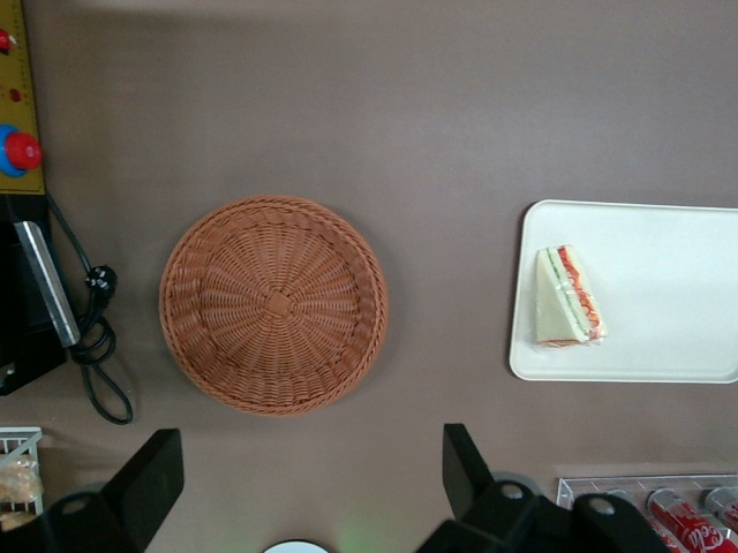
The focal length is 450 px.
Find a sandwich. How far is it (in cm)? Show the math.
Pixel: (567, 310)
Opposite edges: (537, 296), (593, 296)
Apparent span = 593 - 537 = 56 px
Actual span: about 7.5 cm
Depth = focal length * actual span / apparent span = 450 * 7.5 / 56 = 60.3 cm
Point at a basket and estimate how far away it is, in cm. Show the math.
Pixel: (272, 294)
Opposite edges: (159, 305), (386, 305)
Apparent span = 386 - 159 = 227 px
Actual span: about 29.0 cm
Depth = focal length * actual span / apparent span = 450 * 29.0 / 227 = 57.5 cm
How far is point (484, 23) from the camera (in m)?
0.582
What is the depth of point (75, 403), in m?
0.646
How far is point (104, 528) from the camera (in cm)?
8.9
